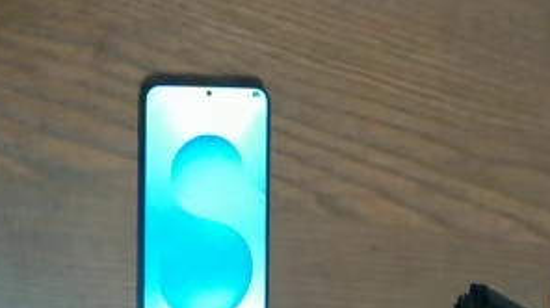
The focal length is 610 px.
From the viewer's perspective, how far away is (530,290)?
0.471 m

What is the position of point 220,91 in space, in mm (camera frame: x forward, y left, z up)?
(333, 31, 35)

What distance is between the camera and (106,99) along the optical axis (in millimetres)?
309

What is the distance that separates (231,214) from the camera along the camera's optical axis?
34.0 cm

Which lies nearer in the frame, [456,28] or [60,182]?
[60,182]

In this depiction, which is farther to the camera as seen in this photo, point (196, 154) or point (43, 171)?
point (196, 154)

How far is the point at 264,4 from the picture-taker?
35.4 cm

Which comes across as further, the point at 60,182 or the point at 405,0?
the point at 405,0

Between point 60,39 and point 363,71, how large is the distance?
0.623ft

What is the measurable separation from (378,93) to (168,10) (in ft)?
0.488

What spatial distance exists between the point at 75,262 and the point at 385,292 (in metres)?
0.201

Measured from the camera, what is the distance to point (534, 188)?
1.543ft

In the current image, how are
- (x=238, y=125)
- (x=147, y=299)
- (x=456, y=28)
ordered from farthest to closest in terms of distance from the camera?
(x=456, y=28) → (x=238, y=125) → (x=147, y=299)

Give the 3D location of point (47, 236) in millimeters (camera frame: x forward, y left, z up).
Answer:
(298, 116, -42)

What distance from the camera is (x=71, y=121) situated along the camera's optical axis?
0.301 meters

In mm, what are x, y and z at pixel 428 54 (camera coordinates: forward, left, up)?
(417, -100, 67)

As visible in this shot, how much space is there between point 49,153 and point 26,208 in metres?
0.030

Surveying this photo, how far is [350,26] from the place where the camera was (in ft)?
1.262

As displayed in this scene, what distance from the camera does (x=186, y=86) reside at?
1.063 ft

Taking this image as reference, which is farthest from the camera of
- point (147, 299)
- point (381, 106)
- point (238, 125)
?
point (381, 106)

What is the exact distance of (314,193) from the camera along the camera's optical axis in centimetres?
37.7

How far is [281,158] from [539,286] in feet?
0.776

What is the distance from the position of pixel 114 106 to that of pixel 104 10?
0.169 feet
